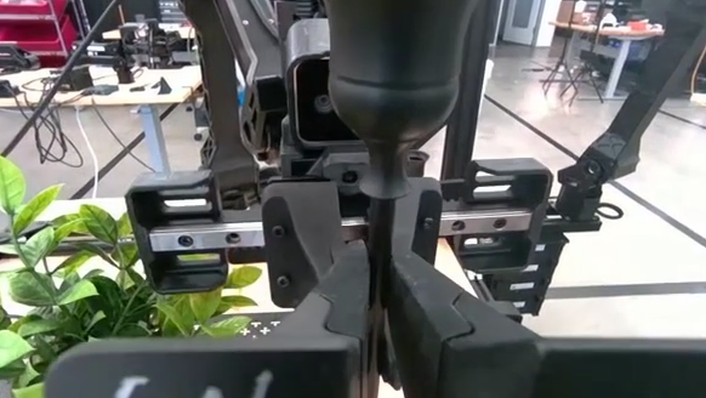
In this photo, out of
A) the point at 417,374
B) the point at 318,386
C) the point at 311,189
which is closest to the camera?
the point at 318,386

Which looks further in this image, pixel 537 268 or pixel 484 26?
pixel 537 268

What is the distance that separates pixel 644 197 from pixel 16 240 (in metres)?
3.308

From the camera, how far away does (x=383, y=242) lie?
3.80 inches

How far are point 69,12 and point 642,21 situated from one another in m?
6.079

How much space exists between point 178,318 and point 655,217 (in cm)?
301.9

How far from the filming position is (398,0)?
68 millimetres

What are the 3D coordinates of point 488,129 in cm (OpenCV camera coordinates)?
(130.0, -67.3, 380.7)

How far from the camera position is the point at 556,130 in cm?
374.8

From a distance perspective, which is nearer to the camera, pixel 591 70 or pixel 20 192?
pixel 20 192

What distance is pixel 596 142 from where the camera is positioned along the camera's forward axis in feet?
2.122

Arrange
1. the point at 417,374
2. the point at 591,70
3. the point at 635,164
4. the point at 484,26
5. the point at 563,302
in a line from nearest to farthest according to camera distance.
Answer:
1. the point at 417,374
2. the point at 484,26
3. the point at 635,164
4. the point at 563,302
5. the point at 591,70

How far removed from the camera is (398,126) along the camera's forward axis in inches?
3.15

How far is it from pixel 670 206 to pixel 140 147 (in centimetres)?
375.9

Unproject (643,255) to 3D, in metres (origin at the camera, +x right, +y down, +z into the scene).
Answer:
(1.544, 0.300, 2.111)

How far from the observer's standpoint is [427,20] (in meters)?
0.070

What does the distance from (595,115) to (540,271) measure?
4276mm

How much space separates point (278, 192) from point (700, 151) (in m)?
4.543

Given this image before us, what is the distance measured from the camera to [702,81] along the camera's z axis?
4549 mm

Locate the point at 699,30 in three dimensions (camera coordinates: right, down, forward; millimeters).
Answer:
(441, -214, 506)

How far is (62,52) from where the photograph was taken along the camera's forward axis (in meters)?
4.048

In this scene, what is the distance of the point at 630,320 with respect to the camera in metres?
1.685

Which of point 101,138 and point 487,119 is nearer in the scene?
point 101,138
